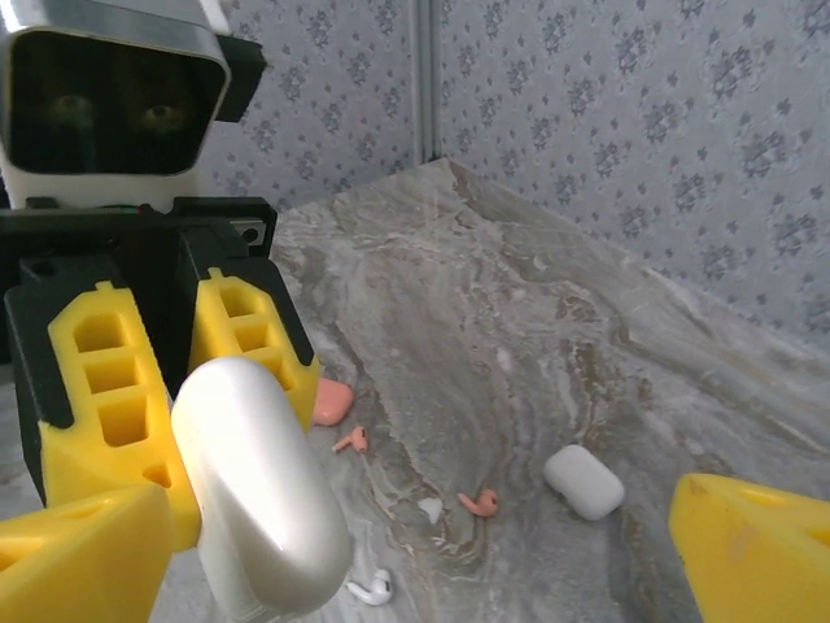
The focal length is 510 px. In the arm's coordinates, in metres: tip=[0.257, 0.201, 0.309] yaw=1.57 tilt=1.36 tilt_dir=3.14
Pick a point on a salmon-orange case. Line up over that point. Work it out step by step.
Salmon-orange case: at (331, 401)
Going straight down, the gripper lands: below the picture
Gap right in the picture: about -0.084 m
Gap up in the picture: about 0.262 m
Picture right, in the arm's axes = (cos(yaw), sin(yaw)) = (cos(1.57), sin(1.57)) = (0.001, 1.000)
Picture up, in the arm's axes = (-sin(yaw), cos(yaw)) = (-1.000, 0.001)
Move = gap right * picture right + gap up * picture up = -0.084 * (0.001, 1.000) + 0.262 * (-1.000, 0.001) = (-0.262, -0.084) m
New position = tip + move = (0.257, 0.201) + (-0.262, -0.084) = (-0.005, 0.117) m
Distance to move = sqrt((-0.262)^2 + (-0.084)^2) = 0.275 m
Lined up before the move (within 0.02 m)? 0.275 >= 0.02, so no
